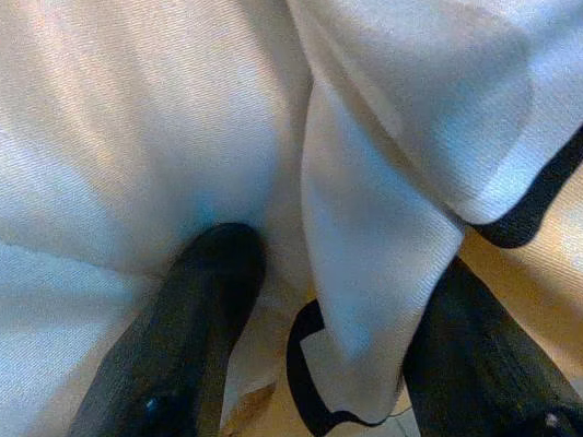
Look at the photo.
> I need the actual distance from the blanket at (382, 317) to point (267, 43), not the on-screen one.
roughly 0.049m
> I need the actual distance from point (47, 72) to point (573, 338), not the on-screen one.
roughly 0.104m
> I need the actual distance from point (382, 398) to point (427, 341), not the on-screen one.
roughly 0.020m
> I need the actual distance from point (282, 415) to point (296, 386), not the on-screen one.
roughly 0.022m
> What's the depth to point (282, 415)?
Maybe 0.117m.
> depth of the blanket at (382, 317)
It's roughly 0.072m from the lens.
> Along the camera's optical axis, how much farther is point (296, 386) than point (267, 43)?
Close to 0.028m.
